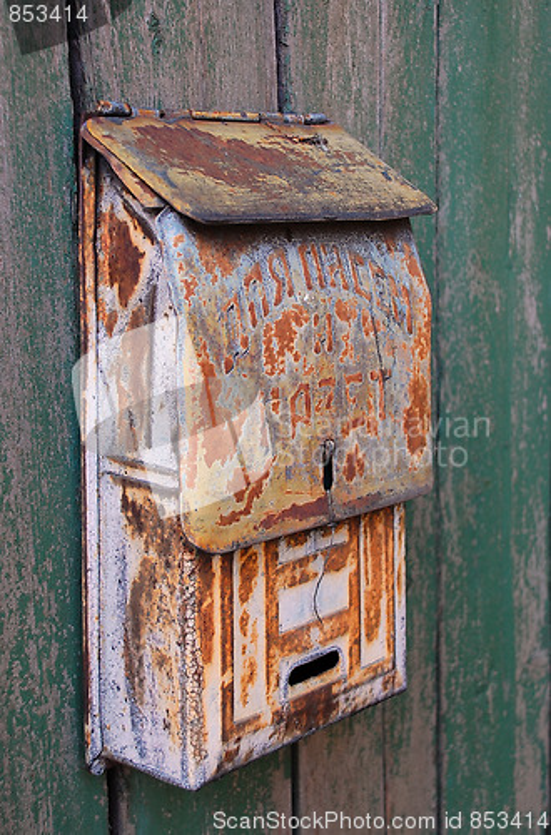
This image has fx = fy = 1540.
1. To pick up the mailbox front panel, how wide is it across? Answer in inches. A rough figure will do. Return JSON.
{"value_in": 7}
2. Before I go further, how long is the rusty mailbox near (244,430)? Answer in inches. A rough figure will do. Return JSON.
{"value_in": 15}
